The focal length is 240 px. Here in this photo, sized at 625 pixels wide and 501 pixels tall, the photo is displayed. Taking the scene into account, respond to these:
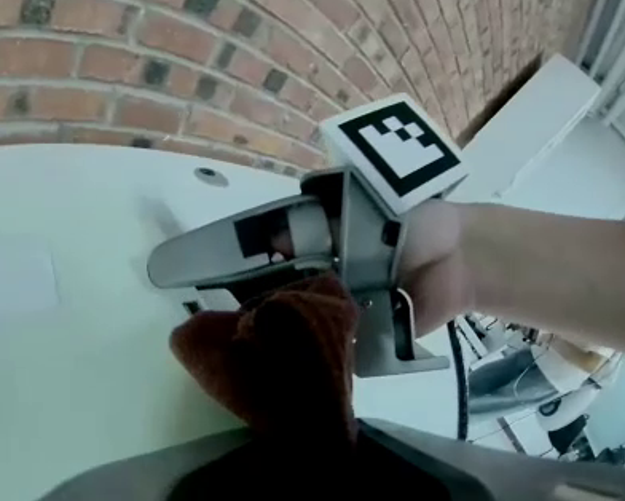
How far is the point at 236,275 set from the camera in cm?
12.2

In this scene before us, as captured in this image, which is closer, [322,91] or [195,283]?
[195,283]

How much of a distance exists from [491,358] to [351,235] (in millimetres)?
1332

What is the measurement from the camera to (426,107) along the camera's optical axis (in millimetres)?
738

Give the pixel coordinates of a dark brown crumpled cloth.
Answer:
(286, 356)

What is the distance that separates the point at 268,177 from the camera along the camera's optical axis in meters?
0.52

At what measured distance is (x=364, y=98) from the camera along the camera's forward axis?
568 millimetres

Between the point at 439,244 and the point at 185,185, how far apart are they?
1.106 ft

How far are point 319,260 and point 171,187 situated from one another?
28.4 centimetres

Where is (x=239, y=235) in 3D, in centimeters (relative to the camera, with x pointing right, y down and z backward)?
(-3.6, -0.8, -12.1)

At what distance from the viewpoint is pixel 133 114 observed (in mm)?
305

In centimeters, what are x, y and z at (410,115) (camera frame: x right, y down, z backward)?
(5.4, -7.9, -12.8)

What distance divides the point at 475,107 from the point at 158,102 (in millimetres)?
1189

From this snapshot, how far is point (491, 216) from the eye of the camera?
11.3cm

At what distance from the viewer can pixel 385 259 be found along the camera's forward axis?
0.11 m

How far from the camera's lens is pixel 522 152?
0.86 m

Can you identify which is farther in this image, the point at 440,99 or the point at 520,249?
the point at 440,99

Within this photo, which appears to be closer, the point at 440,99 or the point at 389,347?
the point at 389,347
